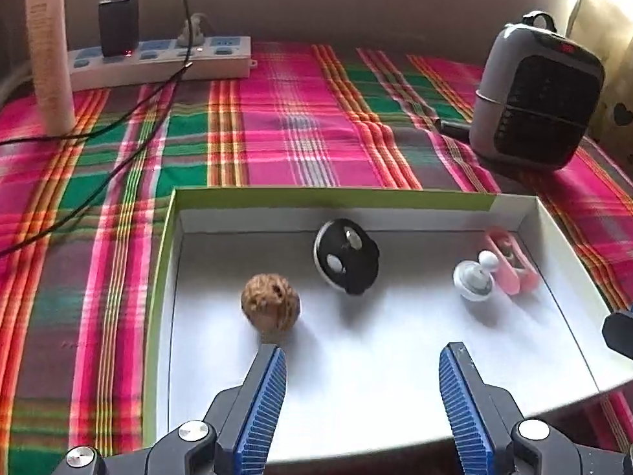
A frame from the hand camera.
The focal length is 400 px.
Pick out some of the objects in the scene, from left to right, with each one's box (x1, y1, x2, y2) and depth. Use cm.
- white power strip: [69, 36, 252, 91], 36.0 cm
- gray portable fan heater: [436, 11, 605, 170], 29.7 cm
- small white round object: [452, 260, 494, 302], 22.3 cm

